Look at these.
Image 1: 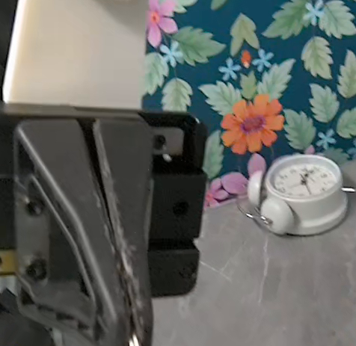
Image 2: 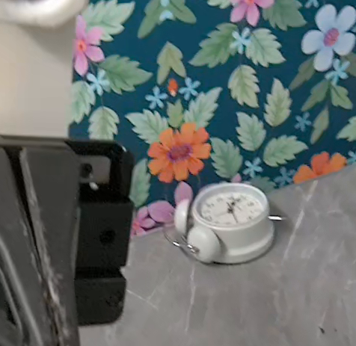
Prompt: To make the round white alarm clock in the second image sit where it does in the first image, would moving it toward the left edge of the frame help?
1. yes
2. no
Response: 2.

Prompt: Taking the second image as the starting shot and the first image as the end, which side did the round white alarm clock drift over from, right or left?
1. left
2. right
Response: 1.

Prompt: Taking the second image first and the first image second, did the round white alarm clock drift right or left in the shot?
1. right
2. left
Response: 1.

